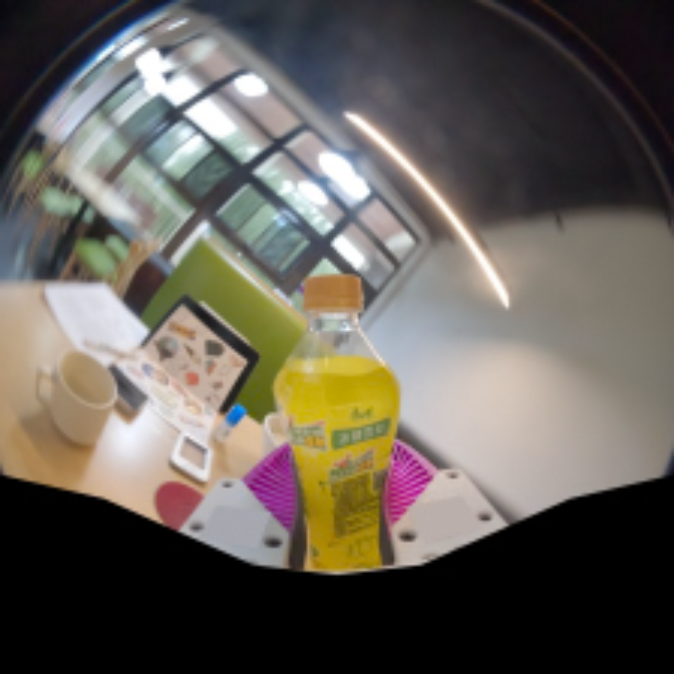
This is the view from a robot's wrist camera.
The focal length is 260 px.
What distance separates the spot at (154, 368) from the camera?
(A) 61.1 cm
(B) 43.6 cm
B
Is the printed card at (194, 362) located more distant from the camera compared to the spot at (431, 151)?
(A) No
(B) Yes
A
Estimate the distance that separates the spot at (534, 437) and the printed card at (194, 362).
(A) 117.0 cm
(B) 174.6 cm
A
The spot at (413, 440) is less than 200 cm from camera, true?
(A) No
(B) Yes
B
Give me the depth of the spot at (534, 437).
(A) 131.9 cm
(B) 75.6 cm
B
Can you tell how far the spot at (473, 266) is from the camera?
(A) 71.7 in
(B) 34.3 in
A
